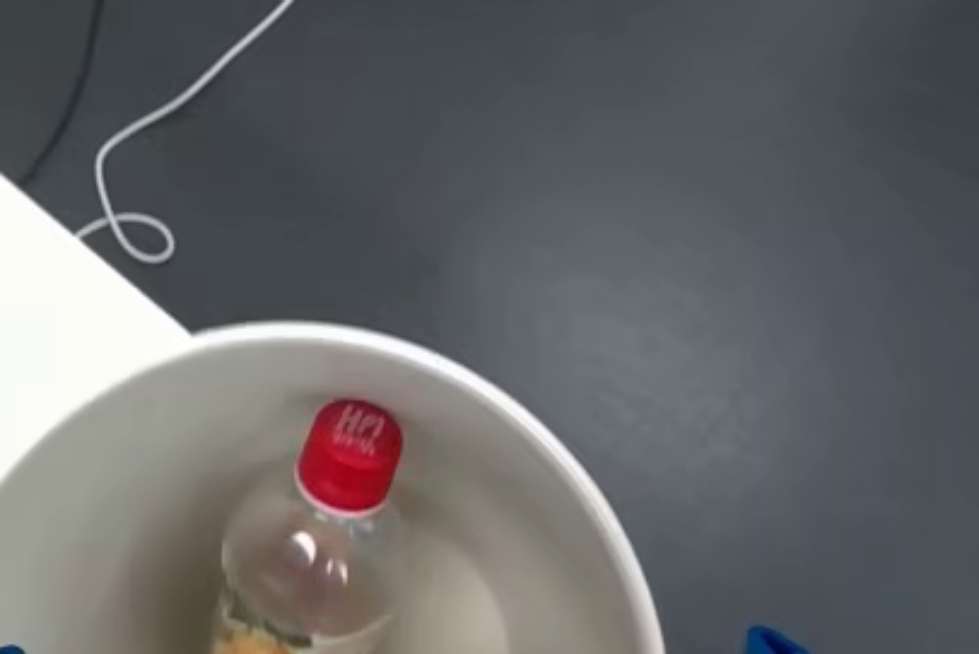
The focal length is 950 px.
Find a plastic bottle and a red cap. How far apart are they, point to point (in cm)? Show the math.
Plastic bottle: at (309, 573), depth ≈ 33.7 cm
Red cap: at (346, 457), depth ≈ 31.8 cm
Difference across the image ≈ 4.5 cm
Depth difference = 33.7 − 31.8 = 1.9 cm
Distance = √(difference across the image² + depth difference²) = √(4.5² + 1.9²) = 4.9 cm
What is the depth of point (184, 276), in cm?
134.3
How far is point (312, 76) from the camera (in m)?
1.420
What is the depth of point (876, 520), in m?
1.193
